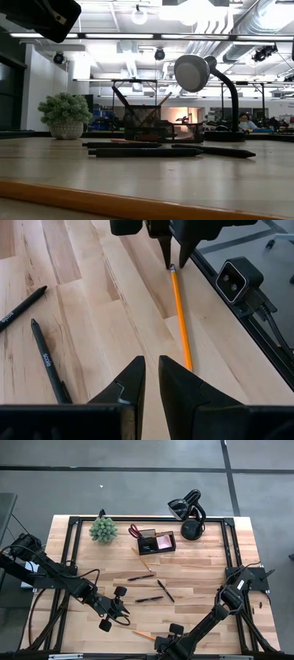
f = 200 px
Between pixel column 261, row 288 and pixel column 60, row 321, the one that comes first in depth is pixel column 60, row 321.
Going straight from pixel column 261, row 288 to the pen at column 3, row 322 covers 151.6 centimeters.
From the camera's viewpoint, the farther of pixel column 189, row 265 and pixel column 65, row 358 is pixel column 189, row 265.
